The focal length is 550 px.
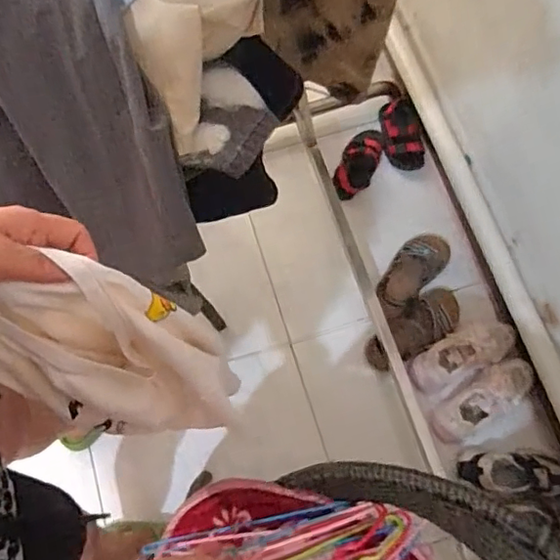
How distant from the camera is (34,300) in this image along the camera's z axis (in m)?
0.375

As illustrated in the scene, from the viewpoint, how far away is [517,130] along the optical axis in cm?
105.7

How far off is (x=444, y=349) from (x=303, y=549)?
1.998 feet

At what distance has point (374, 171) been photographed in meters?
1.352

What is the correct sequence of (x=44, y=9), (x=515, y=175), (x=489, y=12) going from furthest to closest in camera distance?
(x=515, y=175) → (x=489, y=12) → (x=44, y=9)

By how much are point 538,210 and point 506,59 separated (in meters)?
0.286

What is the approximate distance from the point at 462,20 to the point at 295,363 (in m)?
0.774

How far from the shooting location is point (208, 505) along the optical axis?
75.7 centimetres

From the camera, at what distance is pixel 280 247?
1.333 metres

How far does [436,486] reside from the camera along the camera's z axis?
0.569 m

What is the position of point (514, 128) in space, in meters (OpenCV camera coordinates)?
(0.454, -0.293, 1.061)

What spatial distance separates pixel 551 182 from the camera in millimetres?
989

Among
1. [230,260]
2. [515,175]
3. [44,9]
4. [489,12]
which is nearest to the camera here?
[44,9]

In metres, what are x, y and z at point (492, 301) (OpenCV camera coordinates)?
(0.487, 0.049, 1.254)

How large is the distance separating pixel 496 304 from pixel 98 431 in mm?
929

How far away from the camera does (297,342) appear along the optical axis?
124.6 centimetres

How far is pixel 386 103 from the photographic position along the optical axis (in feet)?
4.532

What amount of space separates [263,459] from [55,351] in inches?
33.41

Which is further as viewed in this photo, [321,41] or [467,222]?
[467,222]

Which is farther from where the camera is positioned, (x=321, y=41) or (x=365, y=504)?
(x=321, y=41)

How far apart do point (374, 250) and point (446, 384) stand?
1.132ft

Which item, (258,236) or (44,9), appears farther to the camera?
(258,236)

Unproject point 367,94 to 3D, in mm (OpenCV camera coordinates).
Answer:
(221, -466, 1376)
